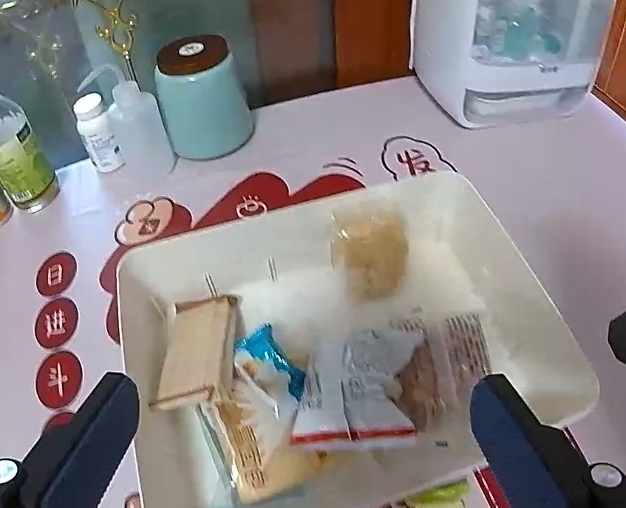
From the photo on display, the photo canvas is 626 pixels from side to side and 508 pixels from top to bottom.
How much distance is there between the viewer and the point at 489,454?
3.75 inches

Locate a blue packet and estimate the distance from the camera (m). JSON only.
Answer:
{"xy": [273, 354], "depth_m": 0.339}

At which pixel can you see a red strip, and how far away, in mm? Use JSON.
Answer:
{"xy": [355, 391], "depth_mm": 296}

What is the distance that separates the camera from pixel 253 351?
1.142 ft

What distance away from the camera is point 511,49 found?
0.482 metres

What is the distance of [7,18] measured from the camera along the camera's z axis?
425 mm

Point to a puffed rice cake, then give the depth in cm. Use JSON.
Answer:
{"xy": [369, 251], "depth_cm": 38.8}

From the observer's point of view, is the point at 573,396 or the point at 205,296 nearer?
the point at 573,396

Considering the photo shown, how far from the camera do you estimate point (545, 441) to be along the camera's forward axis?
0.079m

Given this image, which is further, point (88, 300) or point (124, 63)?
point (124, 63)

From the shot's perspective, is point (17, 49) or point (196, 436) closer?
point (196, 436)

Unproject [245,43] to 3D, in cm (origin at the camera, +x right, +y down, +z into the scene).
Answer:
(-9.4, -30.1, 59.7)

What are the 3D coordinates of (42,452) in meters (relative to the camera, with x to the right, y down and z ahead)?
(-0.053, 0.040, 0.072)

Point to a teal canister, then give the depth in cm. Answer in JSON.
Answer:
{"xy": [203, 100], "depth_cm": 48.9}

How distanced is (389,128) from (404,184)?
0.215 meters

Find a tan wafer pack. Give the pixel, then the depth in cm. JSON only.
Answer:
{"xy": [196, 347], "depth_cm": 35.7}

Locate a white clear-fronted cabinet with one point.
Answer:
(517, 15)

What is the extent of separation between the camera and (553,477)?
69 millimetres

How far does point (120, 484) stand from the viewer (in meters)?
0.315

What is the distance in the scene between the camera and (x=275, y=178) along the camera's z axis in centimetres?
52.9

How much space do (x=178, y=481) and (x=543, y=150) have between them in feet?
1.874

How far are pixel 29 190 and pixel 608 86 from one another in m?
2.300

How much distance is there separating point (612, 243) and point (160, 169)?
0.554 meters
